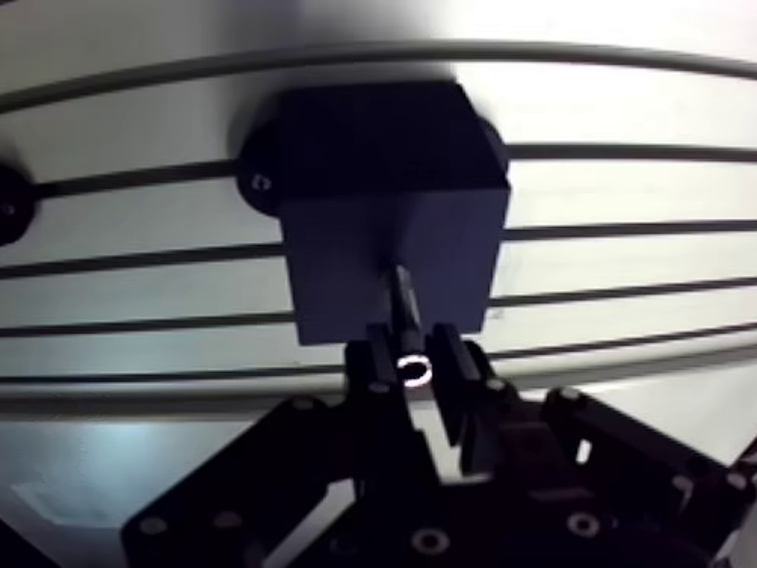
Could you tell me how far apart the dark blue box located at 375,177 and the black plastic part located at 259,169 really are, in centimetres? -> Approximately 7.0 cm.
